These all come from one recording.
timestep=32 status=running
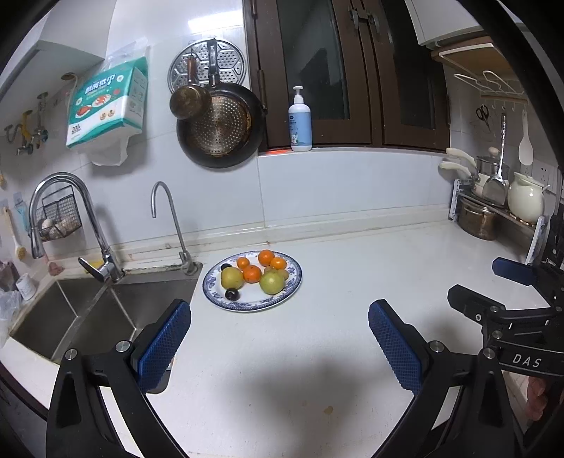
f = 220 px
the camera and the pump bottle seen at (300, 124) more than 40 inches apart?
No.
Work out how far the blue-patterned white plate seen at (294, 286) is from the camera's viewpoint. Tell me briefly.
I'd say 16.5 inches.
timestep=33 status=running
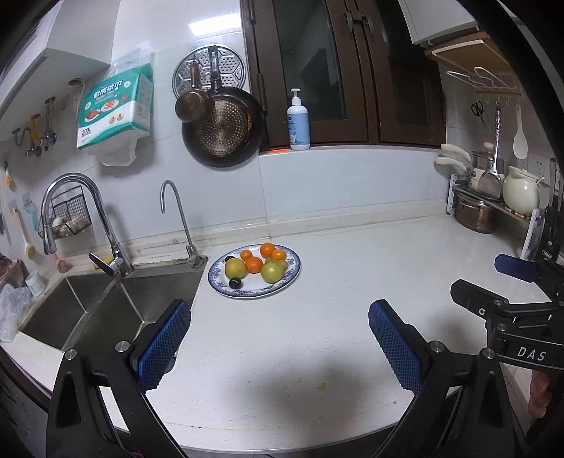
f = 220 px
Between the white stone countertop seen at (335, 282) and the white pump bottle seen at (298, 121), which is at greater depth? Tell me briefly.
The white pump bottle is farther.
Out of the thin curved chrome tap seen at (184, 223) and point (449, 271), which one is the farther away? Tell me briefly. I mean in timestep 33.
The thin curved chrome tap seen at (184, 223), by depth.
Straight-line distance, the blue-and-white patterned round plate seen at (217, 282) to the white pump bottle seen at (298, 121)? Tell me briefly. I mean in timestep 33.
Around 18.4 inches.
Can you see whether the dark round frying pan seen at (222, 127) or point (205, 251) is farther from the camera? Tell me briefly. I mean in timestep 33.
My answer is point (205, 251).
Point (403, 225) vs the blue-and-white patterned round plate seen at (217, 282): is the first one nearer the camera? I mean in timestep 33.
No.
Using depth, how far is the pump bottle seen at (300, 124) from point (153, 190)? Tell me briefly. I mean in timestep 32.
Around 15.4 inches.
